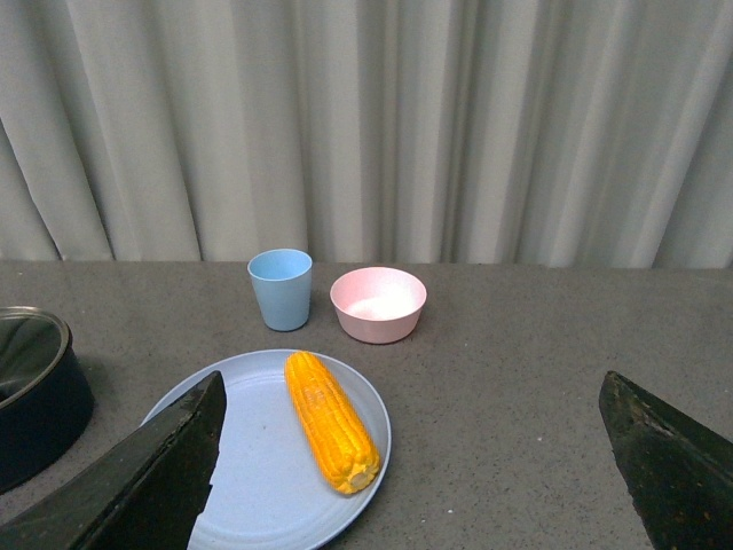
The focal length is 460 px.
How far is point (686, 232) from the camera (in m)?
0.705
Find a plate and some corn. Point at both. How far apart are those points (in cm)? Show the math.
Plate: at (258, 457), depth: about 40.8 cm
Corn: at (330, 418), depth: about 38.7 cm
Gap in the image plane: about 7.8 cm
Depth gap = 40.8 - 38.7 = 2.1 cm
Straight-line distance = sqrt(gap in the image plane^2 + depth gap^2) = sqrt(7.8^2 + 2.1^2) = 8.1 cm
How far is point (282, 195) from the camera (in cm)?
67.9
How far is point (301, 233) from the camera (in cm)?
72.3
